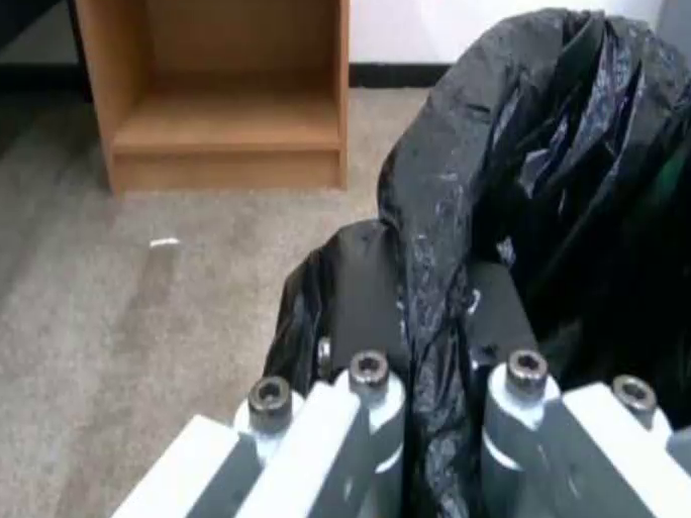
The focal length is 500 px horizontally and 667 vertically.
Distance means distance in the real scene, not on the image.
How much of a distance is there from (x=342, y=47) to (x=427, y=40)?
465 millimetres

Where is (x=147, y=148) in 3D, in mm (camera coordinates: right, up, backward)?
(-327, 137, -835)

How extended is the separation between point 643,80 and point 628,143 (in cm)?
1.6

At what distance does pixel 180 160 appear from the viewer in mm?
854

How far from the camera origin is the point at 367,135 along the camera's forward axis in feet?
3.396

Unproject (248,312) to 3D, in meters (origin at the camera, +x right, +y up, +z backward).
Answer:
(-0.130, -0.053, -0.667)

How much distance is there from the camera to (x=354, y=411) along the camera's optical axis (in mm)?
81

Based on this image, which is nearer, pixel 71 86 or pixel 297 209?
pixel 297 209

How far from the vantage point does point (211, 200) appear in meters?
0.854

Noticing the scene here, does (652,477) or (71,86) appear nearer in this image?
(652,477)

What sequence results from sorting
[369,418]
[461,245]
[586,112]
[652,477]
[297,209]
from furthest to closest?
[297,209] > [586,112] > [461,245] > [369,418] > [652,477]

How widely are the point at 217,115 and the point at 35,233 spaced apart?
32.6cm

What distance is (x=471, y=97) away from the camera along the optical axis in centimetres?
13.1

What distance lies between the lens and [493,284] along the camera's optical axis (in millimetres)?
113

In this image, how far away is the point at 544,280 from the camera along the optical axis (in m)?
0.166

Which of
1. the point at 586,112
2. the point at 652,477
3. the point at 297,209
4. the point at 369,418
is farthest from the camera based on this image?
the point at 297,209

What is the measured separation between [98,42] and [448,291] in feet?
2.735

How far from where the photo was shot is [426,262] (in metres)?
0.106

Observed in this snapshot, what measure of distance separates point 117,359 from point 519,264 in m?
0.559

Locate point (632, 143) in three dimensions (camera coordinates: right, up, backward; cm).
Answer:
(9.4, 2.8, -15.7)

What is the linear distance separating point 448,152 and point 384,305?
1.44 inches

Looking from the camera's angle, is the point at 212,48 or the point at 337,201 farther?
the point at 212,48

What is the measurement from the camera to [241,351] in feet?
2.028
